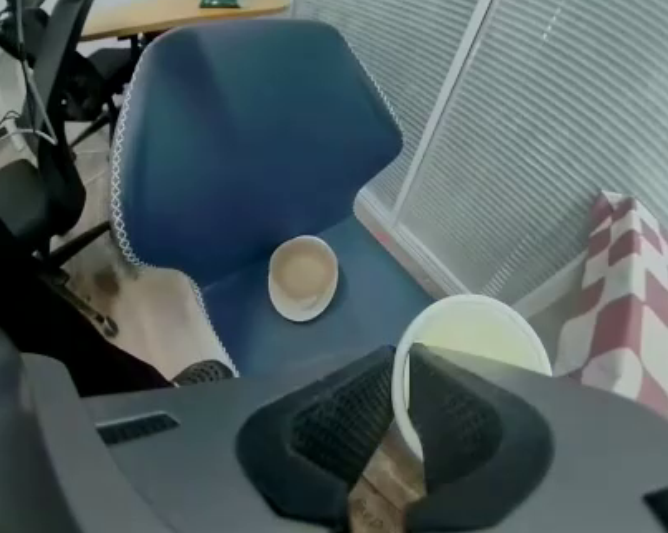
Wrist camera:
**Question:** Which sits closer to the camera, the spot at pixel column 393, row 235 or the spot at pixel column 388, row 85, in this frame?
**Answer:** the spot at pixel column 388, row 85

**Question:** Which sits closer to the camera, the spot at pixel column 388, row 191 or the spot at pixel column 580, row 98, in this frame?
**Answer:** the spot at pixel column 580, row 98

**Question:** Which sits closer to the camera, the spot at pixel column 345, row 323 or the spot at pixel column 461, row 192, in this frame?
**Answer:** the spot at pixel column 345, row 323

